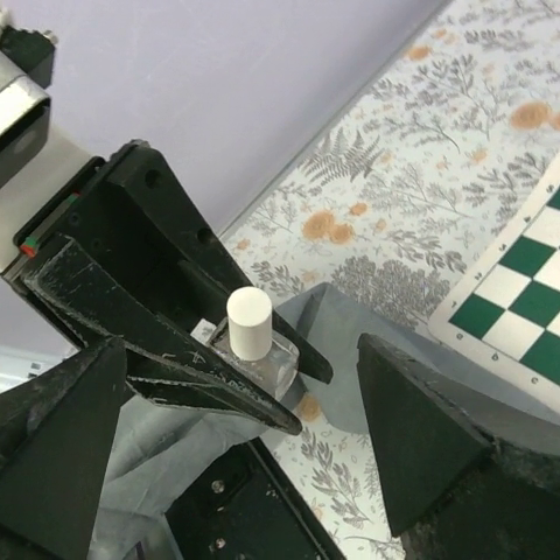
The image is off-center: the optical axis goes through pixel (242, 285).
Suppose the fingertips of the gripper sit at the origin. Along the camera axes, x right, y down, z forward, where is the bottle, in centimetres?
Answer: (0.5, 0.5, 3.9)
